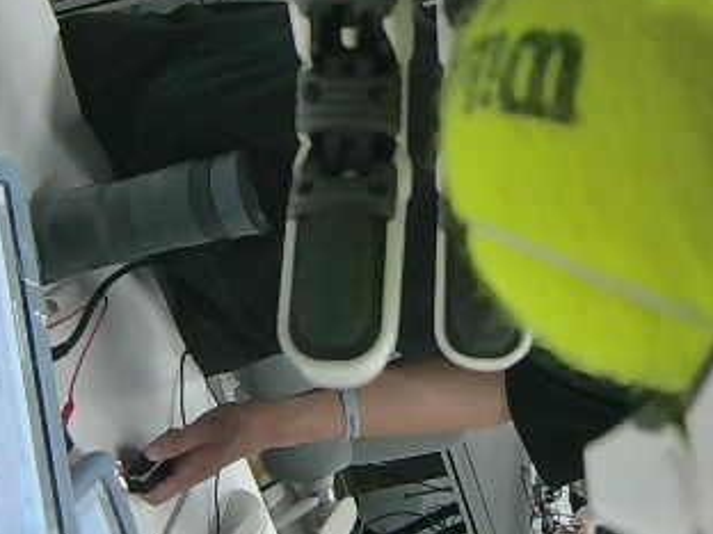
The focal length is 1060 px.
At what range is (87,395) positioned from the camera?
1011mm

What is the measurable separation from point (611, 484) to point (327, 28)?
0.09 meters

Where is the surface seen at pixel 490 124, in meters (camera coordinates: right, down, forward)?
(0.015, -0.016, 0.114)

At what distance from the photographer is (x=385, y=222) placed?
18.8 cm

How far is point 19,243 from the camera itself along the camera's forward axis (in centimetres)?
80.1

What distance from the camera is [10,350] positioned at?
2.519 ft

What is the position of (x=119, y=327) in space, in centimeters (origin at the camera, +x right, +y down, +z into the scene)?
(-23.0, 5.8, 109.2)

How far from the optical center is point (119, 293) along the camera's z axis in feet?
3.63

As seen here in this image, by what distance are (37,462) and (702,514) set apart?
28.44 inches

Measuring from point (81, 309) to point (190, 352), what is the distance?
0.768 ft

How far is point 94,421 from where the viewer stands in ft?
3.34

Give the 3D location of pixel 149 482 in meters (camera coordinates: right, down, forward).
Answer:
(-0.194, 0.204, 1.064)

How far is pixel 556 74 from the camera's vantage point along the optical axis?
4.22 inches

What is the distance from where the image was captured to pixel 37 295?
80.9 centimetres

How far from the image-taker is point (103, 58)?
1134mm
